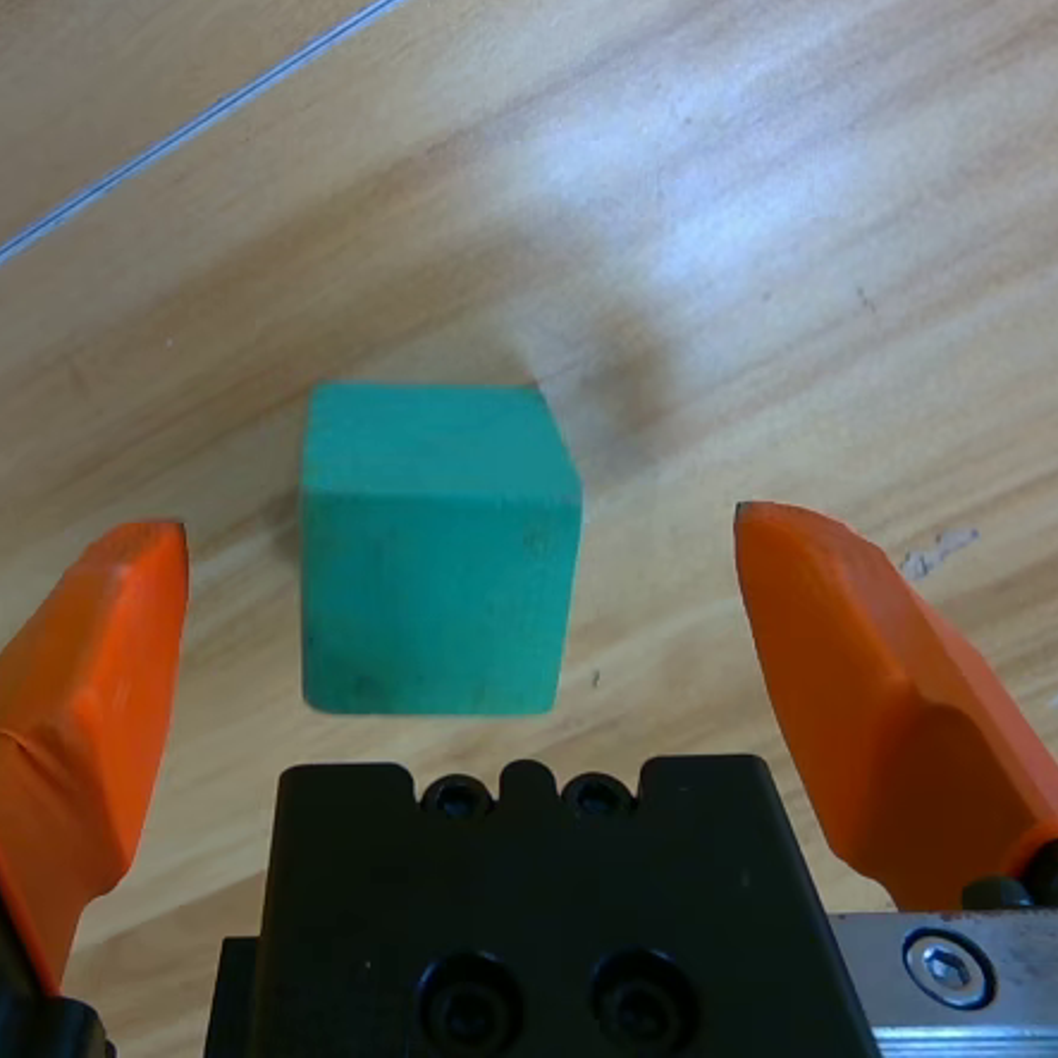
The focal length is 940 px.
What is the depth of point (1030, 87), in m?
0.145
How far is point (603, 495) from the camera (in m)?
0.177
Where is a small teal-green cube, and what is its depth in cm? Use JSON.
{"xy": [443, 490], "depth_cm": 13.1}
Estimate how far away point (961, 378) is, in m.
0.168
